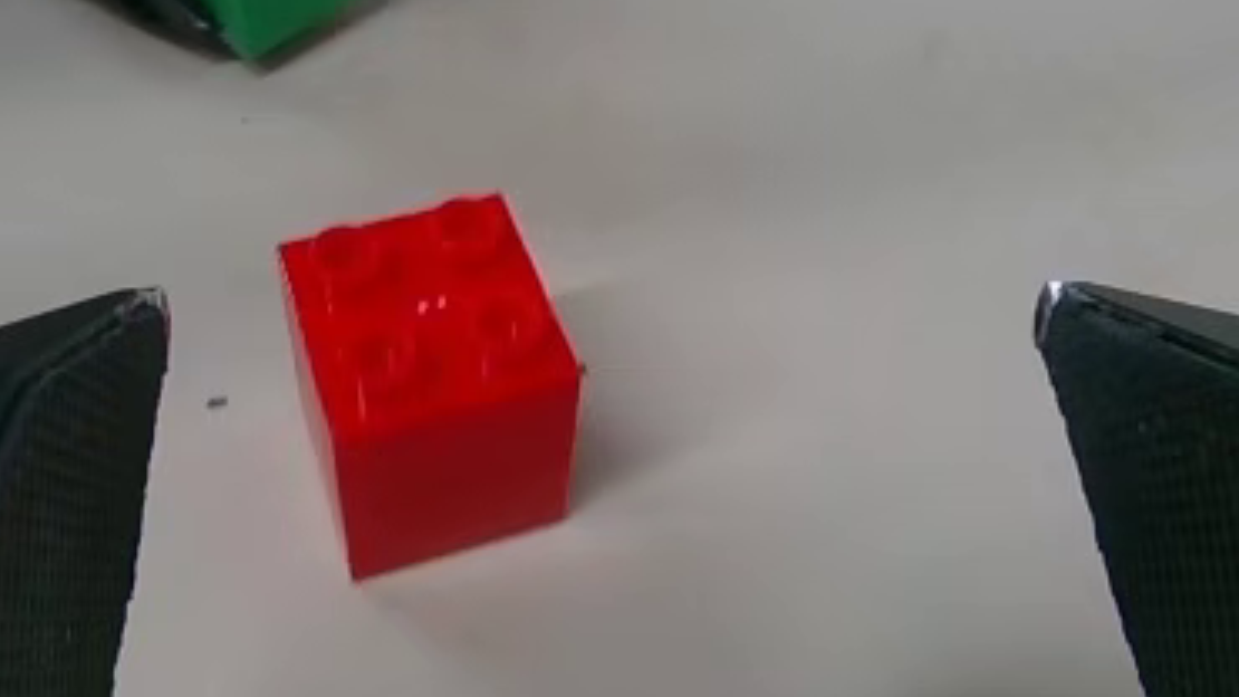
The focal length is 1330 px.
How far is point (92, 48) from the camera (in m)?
0.24
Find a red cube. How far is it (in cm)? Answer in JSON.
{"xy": [440, 370], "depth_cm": 15.6}
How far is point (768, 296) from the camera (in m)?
0.20
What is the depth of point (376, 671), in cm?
16.2
